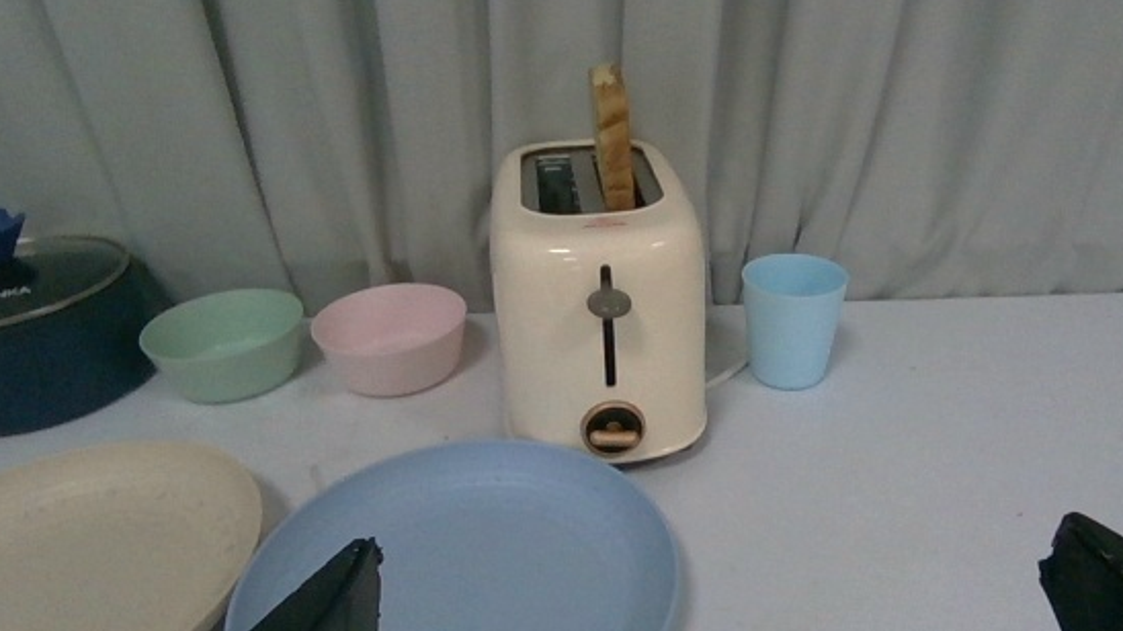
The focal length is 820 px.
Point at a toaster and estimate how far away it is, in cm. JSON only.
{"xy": [597, 283], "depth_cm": 46.5}
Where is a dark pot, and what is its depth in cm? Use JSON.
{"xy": [50, 320], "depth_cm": 57.0}
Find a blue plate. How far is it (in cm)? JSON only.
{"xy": [527, 570], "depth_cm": 45.5}
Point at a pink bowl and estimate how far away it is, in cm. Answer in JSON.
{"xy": [388, 361], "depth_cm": 60.3}
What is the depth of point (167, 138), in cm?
62.2
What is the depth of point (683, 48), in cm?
58.6
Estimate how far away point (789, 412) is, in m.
0.591
